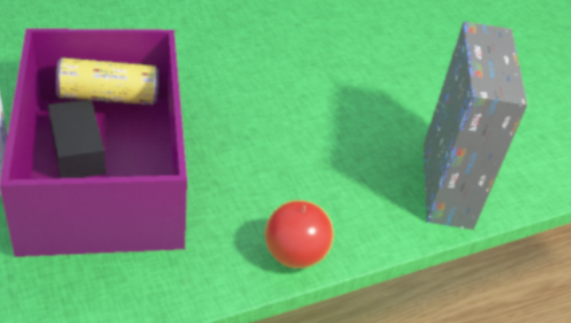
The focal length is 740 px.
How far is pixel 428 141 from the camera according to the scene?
107.0 centimetres

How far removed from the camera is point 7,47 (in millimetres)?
1164

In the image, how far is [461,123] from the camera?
0.87 meters

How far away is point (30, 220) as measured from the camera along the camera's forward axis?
0.83m

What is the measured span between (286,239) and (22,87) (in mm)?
375

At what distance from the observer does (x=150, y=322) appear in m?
0.83

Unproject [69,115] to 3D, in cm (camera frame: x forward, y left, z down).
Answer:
(99.3, 29.0, -6.1)

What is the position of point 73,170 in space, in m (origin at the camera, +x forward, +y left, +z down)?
(0.959, 0.275, 0.012)

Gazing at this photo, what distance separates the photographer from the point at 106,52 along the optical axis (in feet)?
3.41

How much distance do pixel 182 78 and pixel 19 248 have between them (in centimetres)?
40.4

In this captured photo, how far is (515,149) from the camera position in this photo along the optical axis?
3.684 feet

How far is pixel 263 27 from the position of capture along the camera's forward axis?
1.29 m

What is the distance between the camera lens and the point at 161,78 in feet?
3.56

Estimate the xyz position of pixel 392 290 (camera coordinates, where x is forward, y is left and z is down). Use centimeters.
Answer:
(190.5, -27.2, 32.9)
